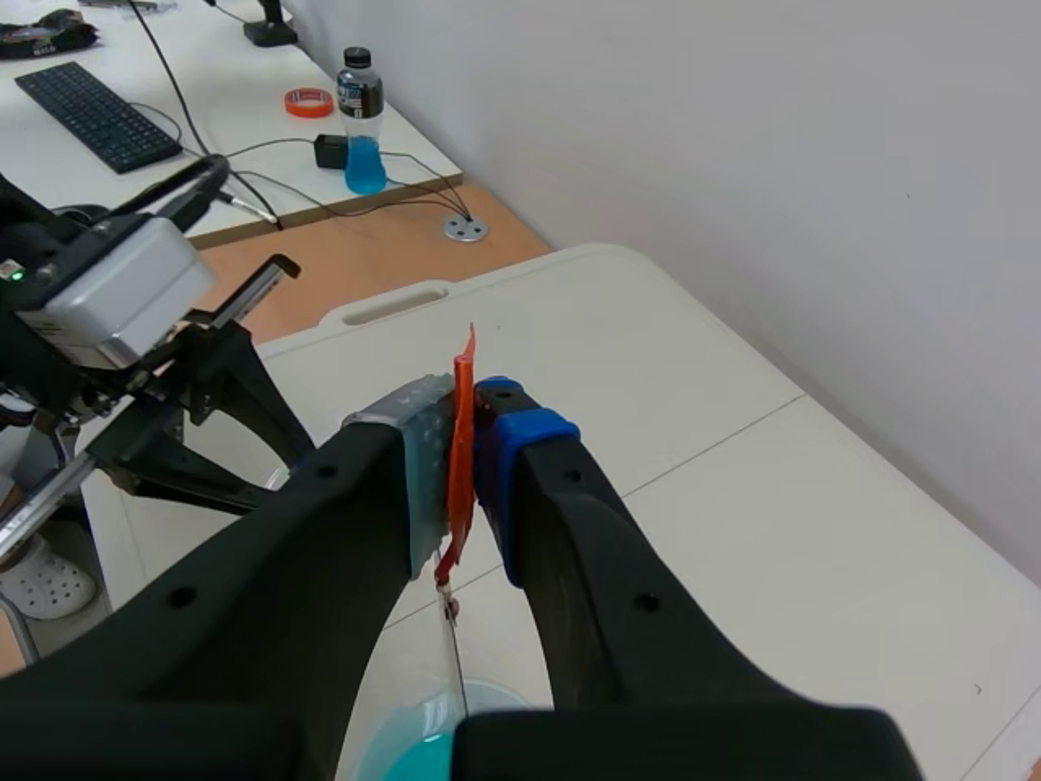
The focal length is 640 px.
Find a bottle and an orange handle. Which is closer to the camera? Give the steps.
Bottle: pixel (363, 124), depth ≈ 100.5 cm
Orange handle: pixel (464, 448), depth ≈ 12.0 cm
Comparison: 12.0 < 100.5
Answer: orange handle
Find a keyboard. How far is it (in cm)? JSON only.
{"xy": [100, 109], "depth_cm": 113.1}
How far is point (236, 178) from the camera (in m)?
1.022
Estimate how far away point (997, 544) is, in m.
0.621
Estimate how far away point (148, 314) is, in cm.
18.1
